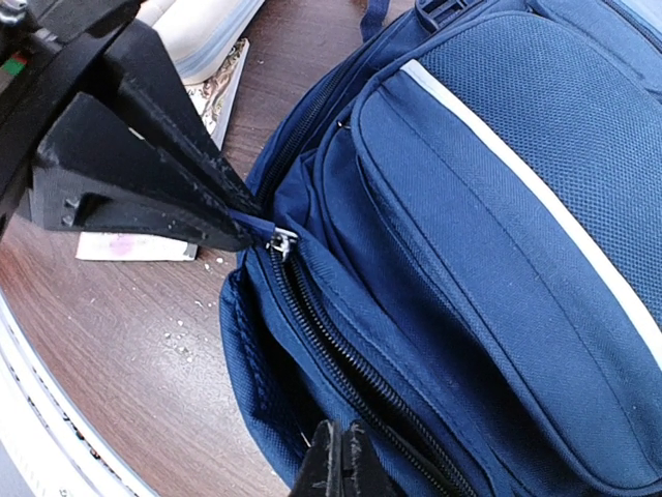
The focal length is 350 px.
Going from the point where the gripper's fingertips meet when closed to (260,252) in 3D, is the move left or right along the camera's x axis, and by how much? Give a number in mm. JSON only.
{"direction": "left", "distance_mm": 31}

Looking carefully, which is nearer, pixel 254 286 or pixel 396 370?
pixel 396 370

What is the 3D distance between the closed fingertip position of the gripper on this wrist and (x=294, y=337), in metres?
0.044

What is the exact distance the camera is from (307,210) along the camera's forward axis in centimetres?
15.2

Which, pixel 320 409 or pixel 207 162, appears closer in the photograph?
pixel 207 162

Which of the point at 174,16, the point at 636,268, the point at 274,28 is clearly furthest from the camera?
the point at 274,28

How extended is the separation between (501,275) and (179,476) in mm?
221

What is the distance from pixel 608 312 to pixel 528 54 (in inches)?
5.10

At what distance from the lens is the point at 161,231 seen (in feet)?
0.374

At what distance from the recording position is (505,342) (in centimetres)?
11.0

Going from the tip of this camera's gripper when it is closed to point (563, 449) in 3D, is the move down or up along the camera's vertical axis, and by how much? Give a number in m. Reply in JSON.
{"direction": "down", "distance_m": 0.018}

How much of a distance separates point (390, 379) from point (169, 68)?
0.122 m

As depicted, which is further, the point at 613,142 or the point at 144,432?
the point at 144,432

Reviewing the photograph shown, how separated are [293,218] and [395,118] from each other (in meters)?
0.063

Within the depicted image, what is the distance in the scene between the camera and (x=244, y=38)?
26.5 cm

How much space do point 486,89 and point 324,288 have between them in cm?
11.5

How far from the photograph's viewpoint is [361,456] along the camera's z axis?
0.232 ft

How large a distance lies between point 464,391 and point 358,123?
4.66 inches

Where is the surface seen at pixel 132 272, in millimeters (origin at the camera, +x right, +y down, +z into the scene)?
(-148, 19, 225)

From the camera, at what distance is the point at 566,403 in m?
0.098

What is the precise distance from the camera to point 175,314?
8.23 inches

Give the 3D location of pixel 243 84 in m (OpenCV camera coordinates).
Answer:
(-0.074, -0.130, 0.254)

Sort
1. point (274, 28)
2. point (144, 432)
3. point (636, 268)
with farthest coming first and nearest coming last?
point (274, 28), point (144, 432), point (636, 268)

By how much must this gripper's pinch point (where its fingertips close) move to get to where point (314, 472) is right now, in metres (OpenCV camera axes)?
(-0.006, -0.006, -0.028)

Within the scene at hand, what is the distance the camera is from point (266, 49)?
0.262 meters

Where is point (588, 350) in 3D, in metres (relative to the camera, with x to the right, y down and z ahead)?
(0.092, 0.038, 0.101)

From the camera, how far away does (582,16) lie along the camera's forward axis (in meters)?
0.145
